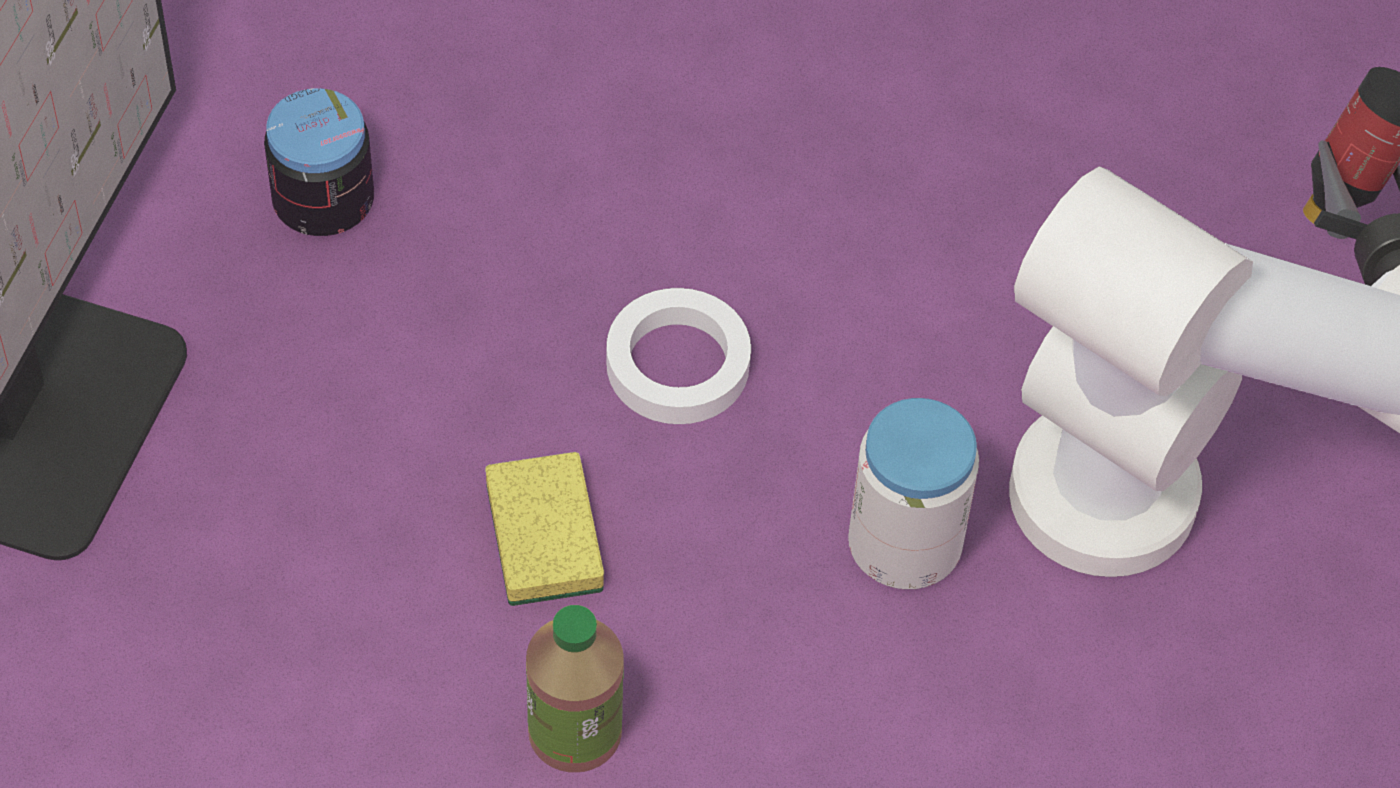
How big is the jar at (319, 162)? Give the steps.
Actual span ≈ 11.7 cm
Opposite edges: (309, 89), (329, 235)
Span in pixels = sqrt((329 - 309)^2 + (235 - 89)^2) = 147 px
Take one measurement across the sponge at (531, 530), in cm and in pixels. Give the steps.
Actual span ≈ 7.3 cm
Opposite edges: (496, 537), (592, 519)
Span in pixels = sqrt((592 - 496)^2 + (537 - 519)^2) = 98 px
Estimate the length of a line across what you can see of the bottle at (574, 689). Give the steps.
Actual span ≈ 6.6 cm
Opposite edges: (527, 689), (622, 689)
Span in pixels = 622 - 527 = 95 px
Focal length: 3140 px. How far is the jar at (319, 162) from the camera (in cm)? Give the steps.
Depth = focal length * actual span / span in pixels = 3140 * 11.7 / 147 = 249.9 cm
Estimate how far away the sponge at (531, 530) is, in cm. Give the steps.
Depth = focal length * actual span / span in pixels = 3140 * 7.3 / 98 = 233.9 cm
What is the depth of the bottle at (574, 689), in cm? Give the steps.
Depth = focal length * actual span / span in pixels = 3140 * 6.6 / 95 = 218.1 cm
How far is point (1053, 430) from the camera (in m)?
2.377
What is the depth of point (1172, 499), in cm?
234.6
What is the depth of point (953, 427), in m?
2.249
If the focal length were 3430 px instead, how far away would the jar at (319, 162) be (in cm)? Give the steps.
Depth = focal length * actual span / span in pixels = 3430 * 11.7 / 147 = 273.0 cm
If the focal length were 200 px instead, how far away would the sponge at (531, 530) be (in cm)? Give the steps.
Depth = focal length * actual span / span in pixels = 200 * 7.3 / 98 = 14.9 cm
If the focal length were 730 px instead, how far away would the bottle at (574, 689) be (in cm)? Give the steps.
Depth = focal length * actual span / span in pixels = 730 * 6.6 / 95 = 50.7 cm
